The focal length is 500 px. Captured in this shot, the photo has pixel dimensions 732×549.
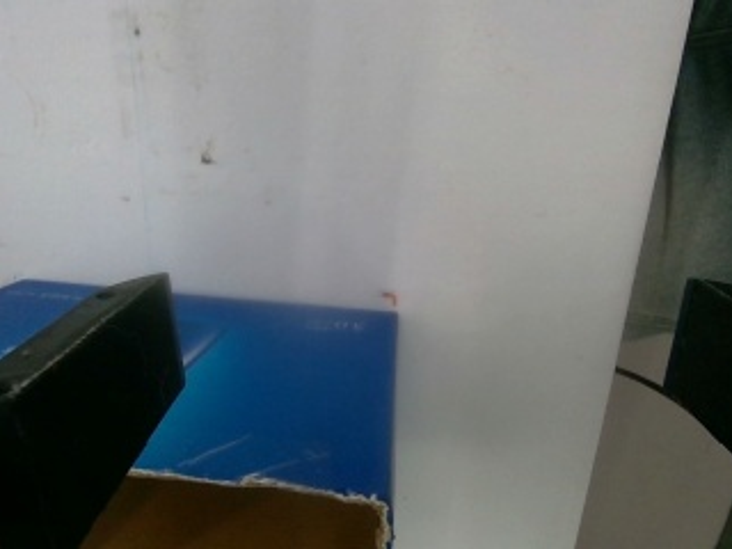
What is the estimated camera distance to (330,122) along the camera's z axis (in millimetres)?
282

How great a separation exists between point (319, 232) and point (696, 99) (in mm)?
313

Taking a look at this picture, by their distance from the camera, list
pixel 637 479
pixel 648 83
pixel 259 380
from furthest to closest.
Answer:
pixel 637 479, pixel 648 83, pixel 259 380

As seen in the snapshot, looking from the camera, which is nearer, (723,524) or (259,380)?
(259,380)

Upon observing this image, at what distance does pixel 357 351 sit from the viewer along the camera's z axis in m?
0.256

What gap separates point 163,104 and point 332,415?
20.4 centimetres

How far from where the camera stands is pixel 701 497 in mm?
1045

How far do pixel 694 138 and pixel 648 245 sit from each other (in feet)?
0.293

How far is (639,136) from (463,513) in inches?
10.82

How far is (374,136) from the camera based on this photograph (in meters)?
0.282

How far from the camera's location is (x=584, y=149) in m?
0.276

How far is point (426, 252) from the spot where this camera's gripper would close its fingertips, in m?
0.190

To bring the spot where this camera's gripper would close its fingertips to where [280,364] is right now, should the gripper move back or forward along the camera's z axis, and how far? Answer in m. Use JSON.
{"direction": "forward", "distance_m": 0.123}

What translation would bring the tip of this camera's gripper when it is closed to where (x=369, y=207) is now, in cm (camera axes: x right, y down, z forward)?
(-0.9, -4.7, 18.1)

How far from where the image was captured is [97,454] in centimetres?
7.4

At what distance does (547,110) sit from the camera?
272 millimetres

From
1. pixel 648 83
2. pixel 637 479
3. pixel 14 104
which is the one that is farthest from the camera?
pixel 637 479

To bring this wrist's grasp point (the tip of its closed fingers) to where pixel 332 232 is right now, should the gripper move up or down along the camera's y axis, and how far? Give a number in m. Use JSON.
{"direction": "up", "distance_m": 0.033}

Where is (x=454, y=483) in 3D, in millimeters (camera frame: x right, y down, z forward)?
(62, 147, 348)

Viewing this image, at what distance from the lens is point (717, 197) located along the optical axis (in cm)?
37.1

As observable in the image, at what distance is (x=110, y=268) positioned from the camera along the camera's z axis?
12.50 inches

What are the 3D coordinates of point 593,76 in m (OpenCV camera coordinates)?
(0.123, -0.107, 0.265)

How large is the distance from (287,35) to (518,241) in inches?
6.88

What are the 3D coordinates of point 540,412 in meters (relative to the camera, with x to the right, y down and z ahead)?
(0.116, 0.092, 0.327)

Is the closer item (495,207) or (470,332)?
(495,207)

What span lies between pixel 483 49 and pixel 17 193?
291 mm

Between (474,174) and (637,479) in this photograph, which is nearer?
(474,174)
